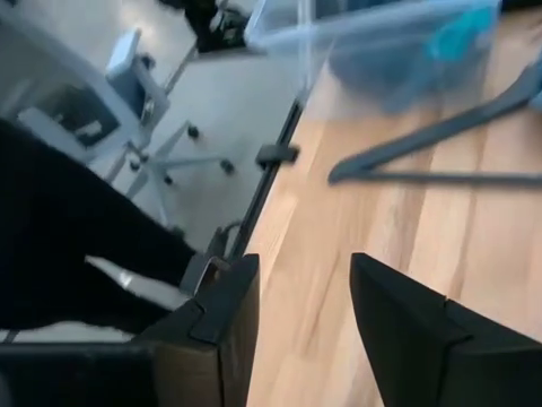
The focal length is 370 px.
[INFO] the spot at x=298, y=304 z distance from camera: 37.6cm.
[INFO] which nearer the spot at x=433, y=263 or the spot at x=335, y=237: The spot at x=433, y=263.
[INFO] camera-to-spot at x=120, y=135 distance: 134.5cm.
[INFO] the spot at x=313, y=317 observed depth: 36.3cm.
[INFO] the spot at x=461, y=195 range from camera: 36.4cm.
